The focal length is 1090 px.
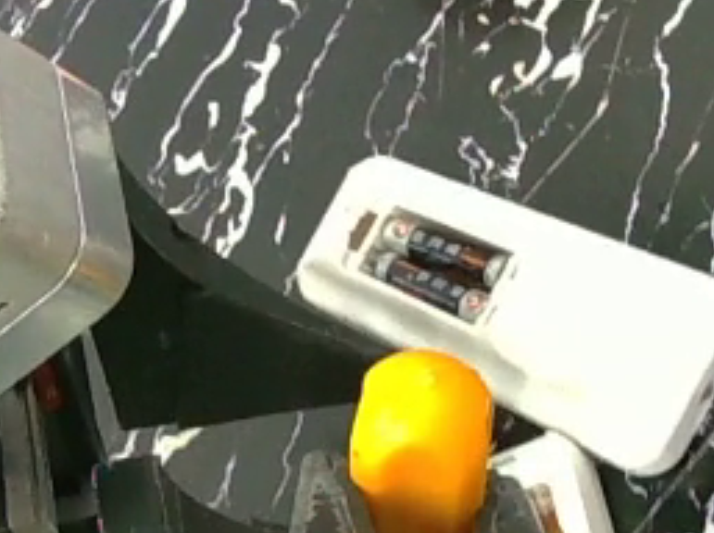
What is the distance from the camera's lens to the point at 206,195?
39.5 centimetres

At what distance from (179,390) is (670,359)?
0.121m

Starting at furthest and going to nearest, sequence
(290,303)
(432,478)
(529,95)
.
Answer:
1. (529,95)
2. (290,303)
3. (432,478)

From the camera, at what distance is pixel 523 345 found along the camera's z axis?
267 mm

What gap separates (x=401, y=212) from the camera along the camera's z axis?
0.307 m

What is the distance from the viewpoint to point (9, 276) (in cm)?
14.2

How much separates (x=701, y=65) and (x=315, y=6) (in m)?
0.158

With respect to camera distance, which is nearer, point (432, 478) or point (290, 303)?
point (432, 478)

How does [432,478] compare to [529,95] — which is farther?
[529,95]

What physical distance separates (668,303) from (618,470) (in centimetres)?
4.3

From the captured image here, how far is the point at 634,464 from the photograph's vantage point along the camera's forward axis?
24.1 cm

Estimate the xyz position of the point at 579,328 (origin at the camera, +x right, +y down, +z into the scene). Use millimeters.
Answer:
(54, 15, 259)

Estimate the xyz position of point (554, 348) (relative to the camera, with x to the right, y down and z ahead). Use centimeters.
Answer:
(4.8, 2.0, 26.1)

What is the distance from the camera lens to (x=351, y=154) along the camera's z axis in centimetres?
35.8

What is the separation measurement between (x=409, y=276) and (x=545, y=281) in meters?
0.043

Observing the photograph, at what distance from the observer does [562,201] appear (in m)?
0.300

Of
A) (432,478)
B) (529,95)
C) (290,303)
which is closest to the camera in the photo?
(432,478)

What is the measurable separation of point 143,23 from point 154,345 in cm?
23.8

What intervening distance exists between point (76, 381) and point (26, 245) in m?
0.076

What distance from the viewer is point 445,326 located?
0.284 meters

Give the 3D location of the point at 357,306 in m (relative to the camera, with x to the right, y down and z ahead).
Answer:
(0.000, 0.012, 0.309)

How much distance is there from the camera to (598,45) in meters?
0.314
